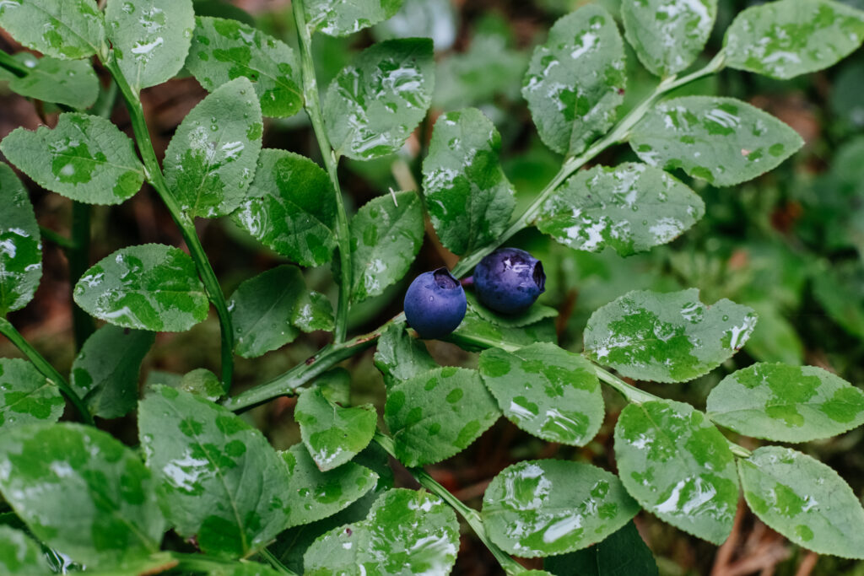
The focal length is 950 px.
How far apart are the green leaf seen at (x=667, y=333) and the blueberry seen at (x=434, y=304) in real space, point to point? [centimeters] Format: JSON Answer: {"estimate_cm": 3}
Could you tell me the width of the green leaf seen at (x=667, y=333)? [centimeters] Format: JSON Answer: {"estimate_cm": 1}
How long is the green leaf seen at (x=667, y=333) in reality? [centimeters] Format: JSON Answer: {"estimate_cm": 2}
